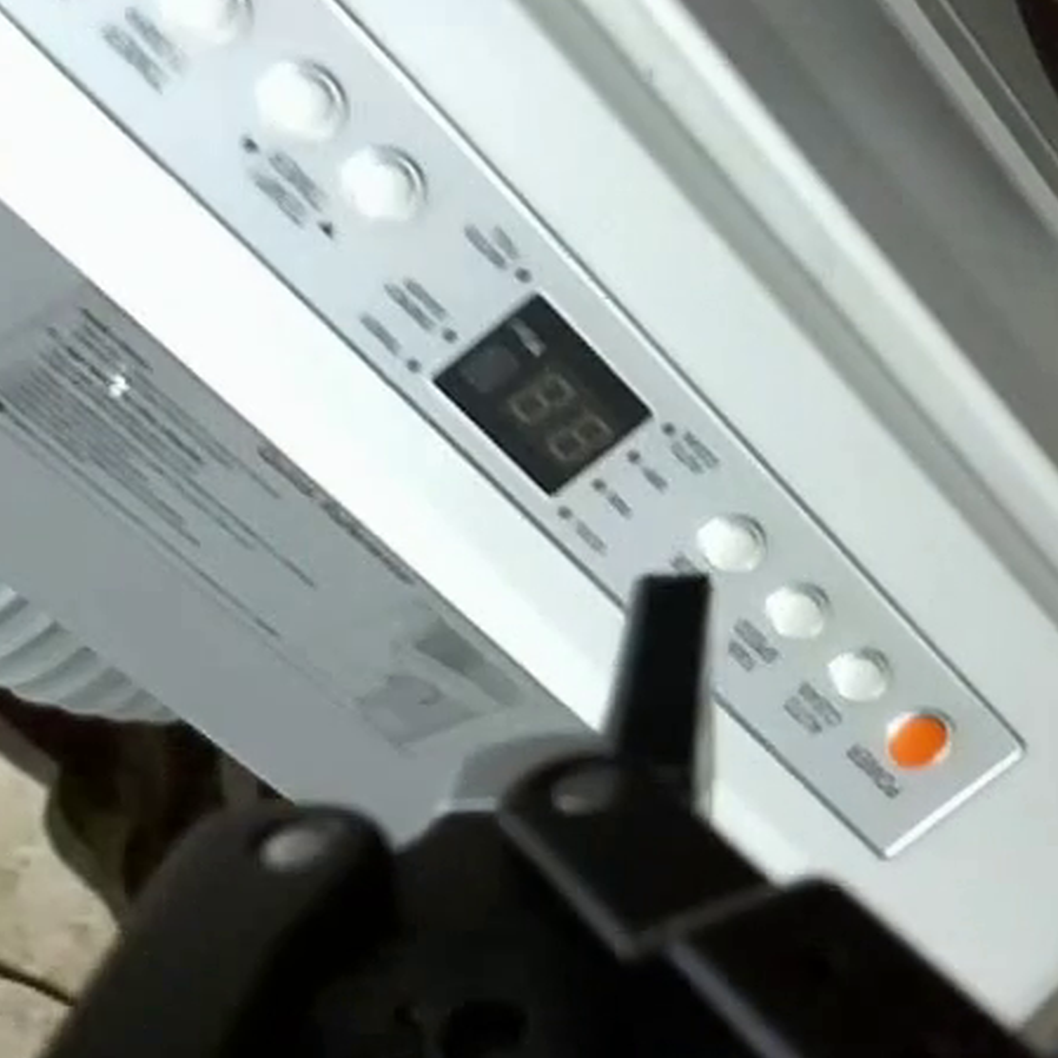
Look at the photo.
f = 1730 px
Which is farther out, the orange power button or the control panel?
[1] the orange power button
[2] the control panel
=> [1] the orange power button
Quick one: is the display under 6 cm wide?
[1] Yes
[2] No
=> [1] Yes
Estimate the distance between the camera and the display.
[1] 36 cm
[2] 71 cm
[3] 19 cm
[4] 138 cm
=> [1] 36 cm
